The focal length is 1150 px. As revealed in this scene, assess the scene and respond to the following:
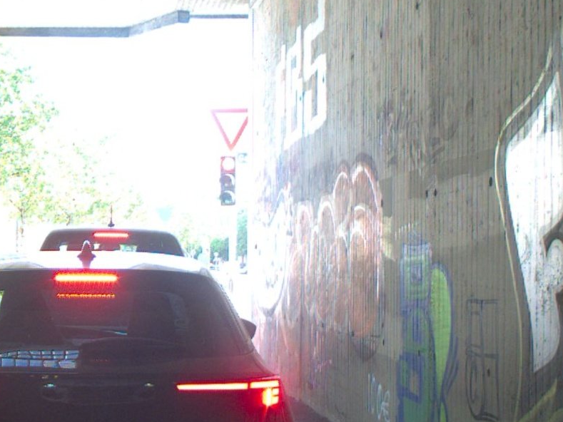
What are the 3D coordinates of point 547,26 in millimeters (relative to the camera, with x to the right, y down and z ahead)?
(1279, -849, 5831)

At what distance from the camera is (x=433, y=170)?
25.1 ft

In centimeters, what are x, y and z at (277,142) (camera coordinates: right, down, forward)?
(-6, -78, 1395)

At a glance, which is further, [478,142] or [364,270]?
[364,270]

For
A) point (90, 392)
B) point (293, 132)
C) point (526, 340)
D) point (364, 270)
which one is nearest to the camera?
point (90, 392)

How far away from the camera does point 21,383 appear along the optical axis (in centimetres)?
416

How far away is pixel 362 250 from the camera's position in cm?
966

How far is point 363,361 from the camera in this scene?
9.58 m

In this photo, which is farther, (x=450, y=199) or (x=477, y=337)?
(x=450, y=199)

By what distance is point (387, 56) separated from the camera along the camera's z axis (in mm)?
8880

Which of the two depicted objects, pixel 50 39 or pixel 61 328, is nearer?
pixel 61 328

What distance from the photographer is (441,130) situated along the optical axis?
7489 millimetres

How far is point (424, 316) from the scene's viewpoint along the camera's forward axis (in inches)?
309

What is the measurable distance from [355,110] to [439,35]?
2311 mm

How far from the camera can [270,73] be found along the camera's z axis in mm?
14613

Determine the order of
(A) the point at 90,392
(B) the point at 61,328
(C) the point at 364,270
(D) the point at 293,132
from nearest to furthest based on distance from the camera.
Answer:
(A) the point at 90,392
(B) the point at 61,328
(C) the point at 364,270
(D) the point at 293,132

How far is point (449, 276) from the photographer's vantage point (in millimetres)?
7373

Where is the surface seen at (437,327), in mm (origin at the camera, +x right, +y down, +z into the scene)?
(993, 714, 7544)

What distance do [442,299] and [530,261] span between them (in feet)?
4.92

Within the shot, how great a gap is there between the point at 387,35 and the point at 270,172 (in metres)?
5.68

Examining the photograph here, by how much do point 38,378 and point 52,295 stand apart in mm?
579

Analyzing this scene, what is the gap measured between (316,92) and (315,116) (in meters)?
0.23

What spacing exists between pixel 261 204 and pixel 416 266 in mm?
7212
